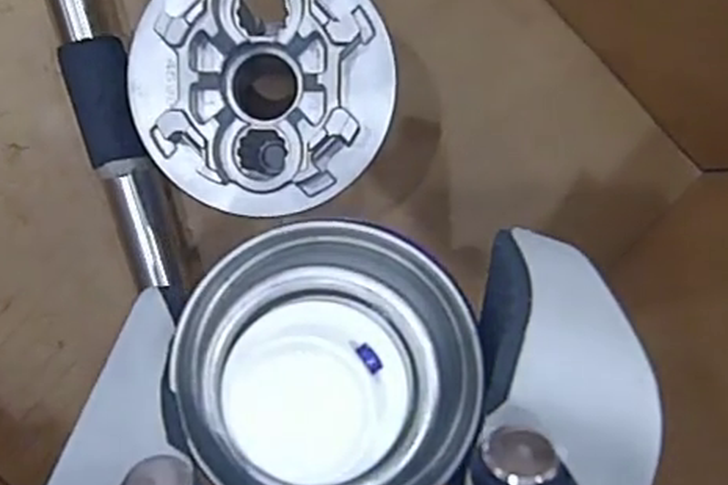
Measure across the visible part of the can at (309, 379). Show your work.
Actual size ~ 3.8 cm
Endpoints: (175, 407), (479, 346)
Apparent size = sqrt((479 - 175)**2 + (407 - 346)**2) = 310 px
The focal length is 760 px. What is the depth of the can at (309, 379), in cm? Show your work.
Distance = focal length * actual size / apparent size = 760 * 3.8 / 310 = 9.3 cm
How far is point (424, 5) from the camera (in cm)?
21.9
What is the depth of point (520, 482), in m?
0.08
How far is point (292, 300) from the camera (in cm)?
9.2
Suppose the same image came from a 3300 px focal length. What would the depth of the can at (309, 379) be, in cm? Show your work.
Distance = focal length * actual size / apparent size = 3300 * 3.8 / 310 = 40.5 cm
